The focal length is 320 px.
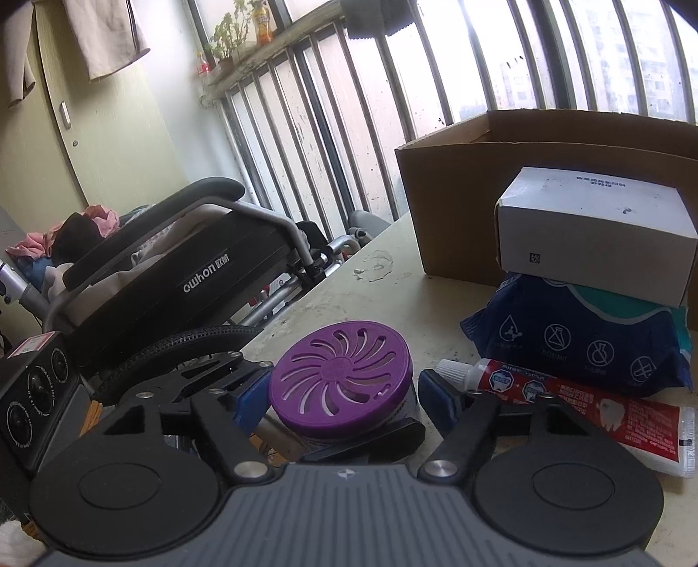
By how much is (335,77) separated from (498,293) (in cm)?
95.8

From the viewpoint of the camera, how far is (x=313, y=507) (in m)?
0.05

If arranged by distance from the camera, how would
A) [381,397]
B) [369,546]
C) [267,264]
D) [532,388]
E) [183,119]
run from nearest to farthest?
[369,546] < [381,397] < [532,388] < [267,264] < [183,119]

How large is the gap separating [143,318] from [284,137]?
98.1 centimetres

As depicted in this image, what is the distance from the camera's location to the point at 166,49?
3.426 feet

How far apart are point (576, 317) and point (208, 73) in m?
1.67

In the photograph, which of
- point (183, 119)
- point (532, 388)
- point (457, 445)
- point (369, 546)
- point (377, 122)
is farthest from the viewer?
point (183, 119)

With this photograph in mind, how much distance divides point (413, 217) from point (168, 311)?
13.70 inches

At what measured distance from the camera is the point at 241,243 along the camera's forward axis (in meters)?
0.48

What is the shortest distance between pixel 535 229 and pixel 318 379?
0.351ft

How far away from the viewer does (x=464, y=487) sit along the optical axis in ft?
0.18

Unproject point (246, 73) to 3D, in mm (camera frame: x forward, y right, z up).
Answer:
(1007, -396, 862)

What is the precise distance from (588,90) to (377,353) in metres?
0.77

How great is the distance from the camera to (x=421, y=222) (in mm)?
244

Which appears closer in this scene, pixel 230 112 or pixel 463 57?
pixel 463 57

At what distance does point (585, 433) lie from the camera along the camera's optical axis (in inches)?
2.47

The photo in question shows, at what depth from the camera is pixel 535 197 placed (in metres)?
0.12

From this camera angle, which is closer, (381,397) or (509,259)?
(381,397)

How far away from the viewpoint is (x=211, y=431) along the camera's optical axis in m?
0.07

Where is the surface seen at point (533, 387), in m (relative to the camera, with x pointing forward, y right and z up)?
(0.125, 0.082, -0.041)

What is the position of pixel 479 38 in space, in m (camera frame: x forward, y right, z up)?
(0.546, 0.308, 0.608)

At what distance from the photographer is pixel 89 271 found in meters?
0.30

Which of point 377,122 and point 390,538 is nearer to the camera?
point 390,538
